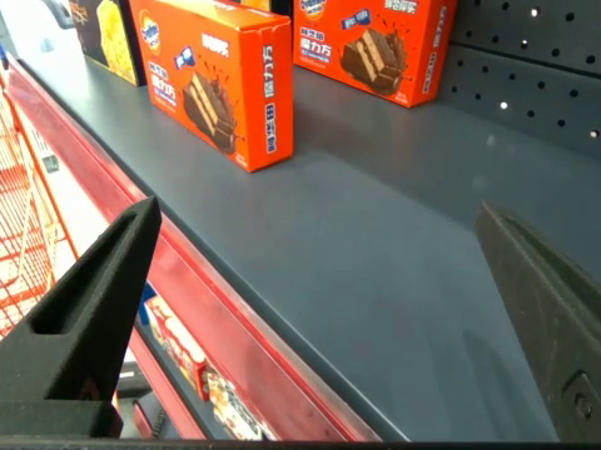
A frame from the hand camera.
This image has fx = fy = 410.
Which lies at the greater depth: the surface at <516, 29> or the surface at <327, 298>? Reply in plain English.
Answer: The surface at <516, 29> is further.
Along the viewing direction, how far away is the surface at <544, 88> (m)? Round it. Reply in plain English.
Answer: Close to 0.36 metres.
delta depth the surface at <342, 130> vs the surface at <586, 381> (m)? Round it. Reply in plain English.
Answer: The surface at <342, 130> is 0.30 metres farther back.
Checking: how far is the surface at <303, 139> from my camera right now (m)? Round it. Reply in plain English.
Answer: The surface at <303, 139> sits about 0.36 metres away.
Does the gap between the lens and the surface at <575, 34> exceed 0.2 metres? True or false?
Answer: true
